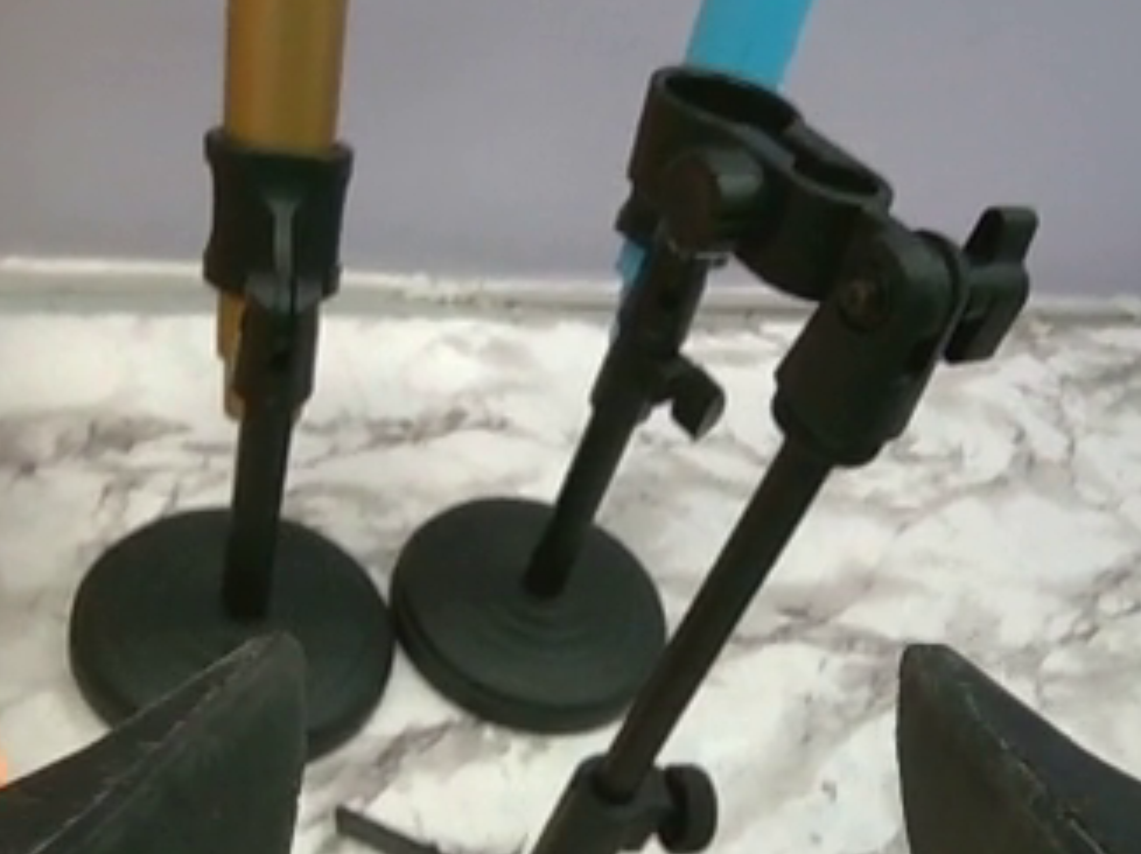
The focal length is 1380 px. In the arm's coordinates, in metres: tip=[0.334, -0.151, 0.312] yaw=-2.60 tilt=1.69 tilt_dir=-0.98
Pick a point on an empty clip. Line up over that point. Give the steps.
Empty clip: pixel (757, 204)
Spot straight below the gripper: below the image
Offset right in the image ≈ 0.021 m
Offset up in the image ≈ 0.101 m
Image right, in the arm's axes = (cos(yaw), sin(yaw)) = (cos(-2.60), sin(-2.60)) = (-0.857, -0.516)
Image up, in the arm's axes = (-sin(yaw), cos(yaw)) = (0.516, -0.857)
Move = offset right * image right + offset up * image up = 0.021 * (-0.857, -0.516) + 0.101 * (0.516, -0.857) = (0.034, -0.097) m
New position = tip + move = (0.334, -0.151) + (0.034, -0.097) = (0.368, -0.248) m
Distance to move = sqrt(0.034^2 + (-0.097)^2) = 0.103 m
Lined up to begin with (within 0.02 m)? 0.103 >= 0.02, so no
